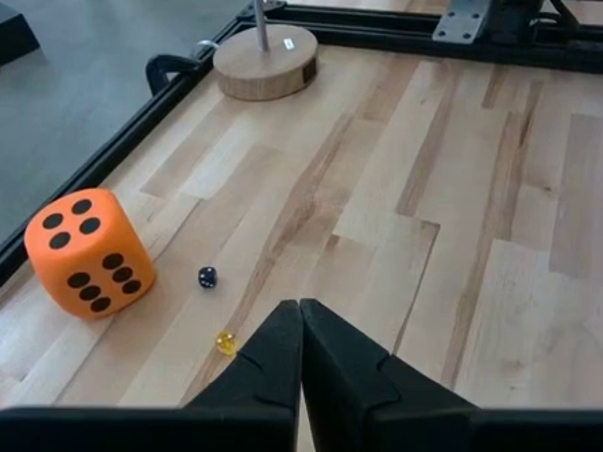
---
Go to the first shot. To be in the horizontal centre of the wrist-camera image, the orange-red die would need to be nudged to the right.
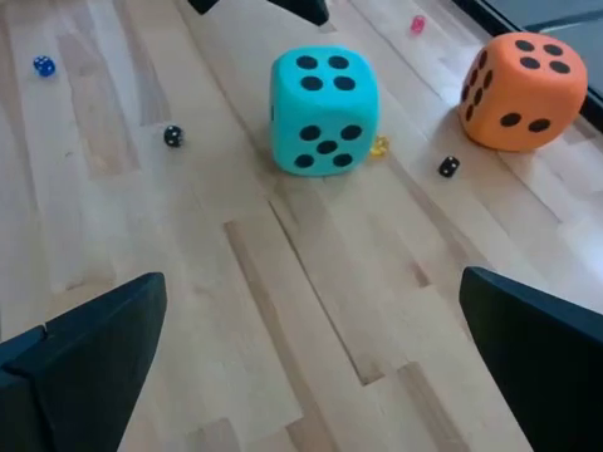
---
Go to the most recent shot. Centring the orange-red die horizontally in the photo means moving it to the left.
